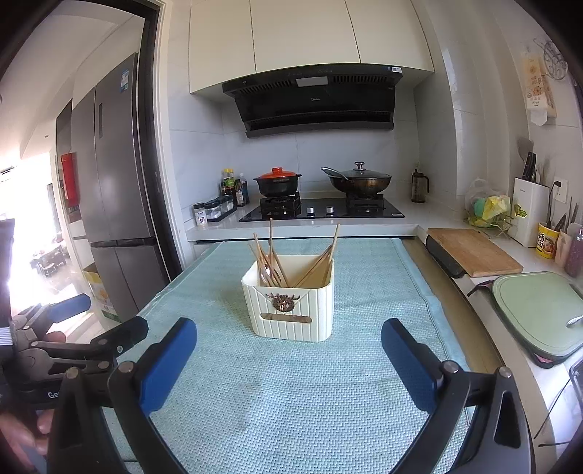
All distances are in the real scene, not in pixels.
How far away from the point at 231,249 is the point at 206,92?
89.9 centimetres

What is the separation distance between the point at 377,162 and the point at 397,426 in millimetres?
1347

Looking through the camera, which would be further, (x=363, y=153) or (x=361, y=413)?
(x=363, y=153)

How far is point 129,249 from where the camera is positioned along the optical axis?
1063mm

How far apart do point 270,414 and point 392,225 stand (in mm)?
767

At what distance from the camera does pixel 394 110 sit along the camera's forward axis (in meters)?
1.059

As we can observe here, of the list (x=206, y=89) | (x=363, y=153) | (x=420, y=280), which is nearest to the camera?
(x=420, y=280)

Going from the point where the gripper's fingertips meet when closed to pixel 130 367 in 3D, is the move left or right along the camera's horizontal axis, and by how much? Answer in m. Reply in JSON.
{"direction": "left", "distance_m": 0.066}

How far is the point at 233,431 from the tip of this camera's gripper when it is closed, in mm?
258

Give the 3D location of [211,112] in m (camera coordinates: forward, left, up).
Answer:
(1.137, 0.473, 0.871)

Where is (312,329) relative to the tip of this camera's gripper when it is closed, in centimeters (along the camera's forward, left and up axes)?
(26.0, -4.3, -10.4)

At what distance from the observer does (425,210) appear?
943 millimetres

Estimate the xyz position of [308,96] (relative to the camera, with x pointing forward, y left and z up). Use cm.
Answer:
(98.6, -10.8, 83.4)

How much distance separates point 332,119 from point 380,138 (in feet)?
1.067

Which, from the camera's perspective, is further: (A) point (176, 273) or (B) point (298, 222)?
(A) point (176, 273)

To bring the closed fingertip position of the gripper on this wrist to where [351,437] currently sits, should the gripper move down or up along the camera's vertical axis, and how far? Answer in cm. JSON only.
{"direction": "down", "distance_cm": 21.5}

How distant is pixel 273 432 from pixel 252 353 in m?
0.169

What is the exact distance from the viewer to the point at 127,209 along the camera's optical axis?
3.138ft

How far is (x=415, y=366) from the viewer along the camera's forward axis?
7.5 centimetres

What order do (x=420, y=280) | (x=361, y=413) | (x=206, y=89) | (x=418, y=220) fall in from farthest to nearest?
1. (x=206, y=89)
2. (x=418, y=220)
3. (x=420, y=280)
4. (x=361, y=413)

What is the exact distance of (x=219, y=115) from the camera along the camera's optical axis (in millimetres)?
1236

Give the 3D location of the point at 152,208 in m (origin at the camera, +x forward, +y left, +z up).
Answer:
(0.903, 0.640, 0.207)

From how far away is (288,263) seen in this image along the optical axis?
482mm

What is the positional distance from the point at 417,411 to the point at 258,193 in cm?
143.1

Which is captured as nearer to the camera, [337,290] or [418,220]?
[337,290]

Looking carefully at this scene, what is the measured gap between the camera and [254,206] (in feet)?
4.309

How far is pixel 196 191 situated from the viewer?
1.075 meters
